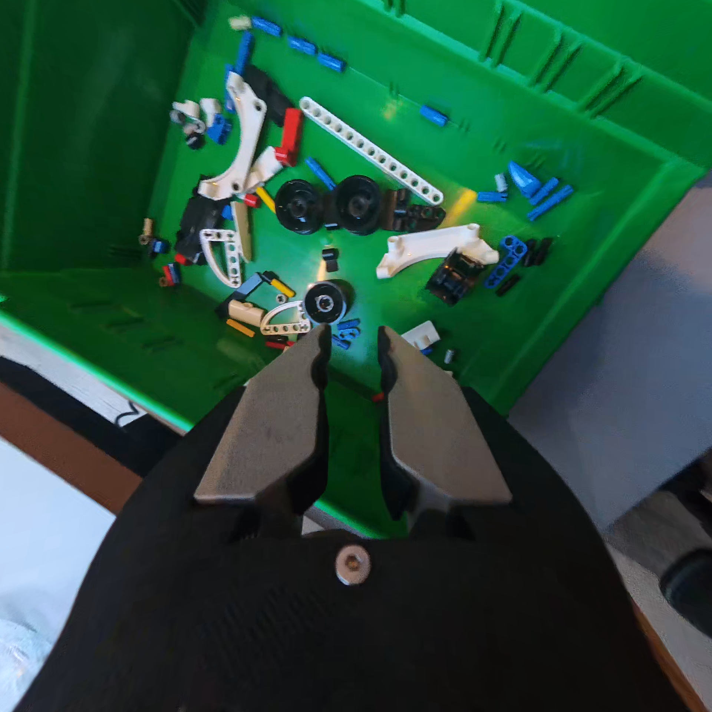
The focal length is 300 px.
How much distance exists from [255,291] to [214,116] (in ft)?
0.361

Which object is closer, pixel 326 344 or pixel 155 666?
pixel 155 666

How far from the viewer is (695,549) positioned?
0.887ft

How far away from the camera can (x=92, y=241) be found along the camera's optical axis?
0.651 feet

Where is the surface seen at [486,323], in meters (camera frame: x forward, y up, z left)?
(0.200, 0.022, -0.087)

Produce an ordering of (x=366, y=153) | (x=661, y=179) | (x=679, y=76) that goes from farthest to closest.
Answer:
(x=366, y=153) → (x=661, y=179) → (x=679, y=76)

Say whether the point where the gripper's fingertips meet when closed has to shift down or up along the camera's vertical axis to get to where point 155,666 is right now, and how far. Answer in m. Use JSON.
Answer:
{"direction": "down", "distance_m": 0.056}

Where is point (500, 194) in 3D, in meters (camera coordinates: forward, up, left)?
(0.175, 0.095, -0.085)

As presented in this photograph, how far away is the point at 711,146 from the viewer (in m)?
0.111

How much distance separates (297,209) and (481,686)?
8.46 inches

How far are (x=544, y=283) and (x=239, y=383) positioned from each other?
186 millimetres

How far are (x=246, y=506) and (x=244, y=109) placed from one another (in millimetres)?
230

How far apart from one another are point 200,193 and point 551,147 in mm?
211

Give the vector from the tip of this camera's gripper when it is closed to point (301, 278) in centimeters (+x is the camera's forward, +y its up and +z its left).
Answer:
(6.2, 4.1, 3.9)

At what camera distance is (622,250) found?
136 mm

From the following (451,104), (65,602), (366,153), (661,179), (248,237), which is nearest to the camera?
(661,179)

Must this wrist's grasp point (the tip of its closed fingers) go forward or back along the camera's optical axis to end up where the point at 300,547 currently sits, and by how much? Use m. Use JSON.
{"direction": "back", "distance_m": 0.100}

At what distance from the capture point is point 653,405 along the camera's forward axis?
20.0cm

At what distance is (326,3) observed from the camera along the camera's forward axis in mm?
143

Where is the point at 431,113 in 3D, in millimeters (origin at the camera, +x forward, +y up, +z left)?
(170, 138, -43)

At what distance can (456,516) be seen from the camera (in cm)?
6.2

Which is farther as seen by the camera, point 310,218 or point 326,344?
point 310,218

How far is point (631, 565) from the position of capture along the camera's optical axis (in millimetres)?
874

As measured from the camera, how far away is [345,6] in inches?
5.45

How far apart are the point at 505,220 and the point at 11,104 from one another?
257 mm

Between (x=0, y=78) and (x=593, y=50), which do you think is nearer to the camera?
(x=593, y=50)

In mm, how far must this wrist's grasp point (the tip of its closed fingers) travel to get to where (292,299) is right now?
86
